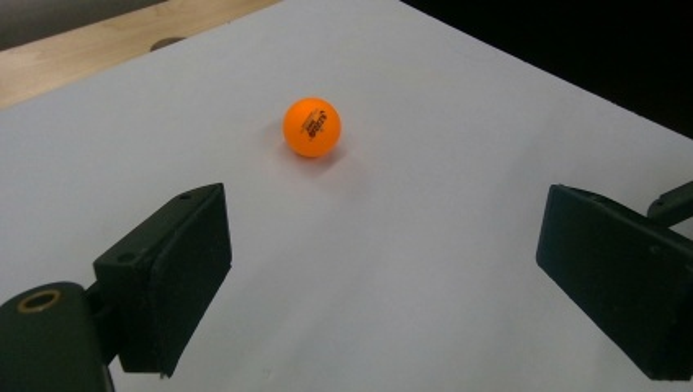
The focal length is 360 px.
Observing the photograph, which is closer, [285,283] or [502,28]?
[285,283]

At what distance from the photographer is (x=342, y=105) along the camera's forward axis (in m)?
0.30

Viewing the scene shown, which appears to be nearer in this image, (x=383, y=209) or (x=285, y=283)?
(x=285, y=283)

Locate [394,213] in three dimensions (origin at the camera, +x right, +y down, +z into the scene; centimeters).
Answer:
(3.2, 1.1, 23.8)

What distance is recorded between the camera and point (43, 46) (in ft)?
1.04

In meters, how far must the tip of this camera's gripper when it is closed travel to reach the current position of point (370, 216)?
0.12

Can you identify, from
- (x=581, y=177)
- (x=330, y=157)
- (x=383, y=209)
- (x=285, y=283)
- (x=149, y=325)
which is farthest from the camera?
(x=581, y=177)

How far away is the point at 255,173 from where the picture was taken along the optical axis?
0.785 ft

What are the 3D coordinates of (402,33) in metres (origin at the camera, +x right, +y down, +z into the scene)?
(0.061, -0.177, 0.385)

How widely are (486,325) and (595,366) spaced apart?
0.207 feet

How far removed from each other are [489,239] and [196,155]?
205 mm

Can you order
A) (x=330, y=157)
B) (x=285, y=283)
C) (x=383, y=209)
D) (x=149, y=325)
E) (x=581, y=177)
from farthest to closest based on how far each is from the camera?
(x=581, y=177) → (x=330, y=157) → (x=383, y=209) → (x=285, y=283) → (x=149, y=325)

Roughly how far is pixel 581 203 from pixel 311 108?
0.18 metres

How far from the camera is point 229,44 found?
12.77 inches

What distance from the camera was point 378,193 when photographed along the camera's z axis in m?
0.25

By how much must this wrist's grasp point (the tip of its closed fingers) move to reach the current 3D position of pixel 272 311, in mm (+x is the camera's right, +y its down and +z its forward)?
(-49, 59, 75)

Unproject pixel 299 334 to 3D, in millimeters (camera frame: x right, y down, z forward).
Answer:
(-24, 71, 181)

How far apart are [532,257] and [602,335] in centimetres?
5.7

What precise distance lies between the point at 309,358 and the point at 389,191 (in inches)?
4.76

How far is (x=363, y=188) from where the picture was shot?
0.25 m

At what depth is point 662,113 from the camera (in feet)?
1.53

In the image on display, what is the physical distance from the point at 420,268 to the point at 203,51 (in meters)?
0.26

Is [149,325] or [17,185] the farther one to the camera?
[17,185]

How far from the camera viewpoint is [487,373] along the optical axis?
0.18 m

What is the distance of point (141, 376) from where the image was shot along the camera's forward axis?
0.523 ft

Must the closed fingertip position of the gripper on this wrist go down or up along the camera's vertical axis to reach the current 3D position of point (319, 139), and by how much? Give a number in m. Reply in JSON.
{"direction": "up", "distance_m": 0.039}

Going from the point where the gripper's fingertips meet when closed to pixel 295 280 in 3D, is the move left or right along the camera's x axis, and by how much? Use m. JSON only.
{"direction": "left", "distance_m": 0.039}
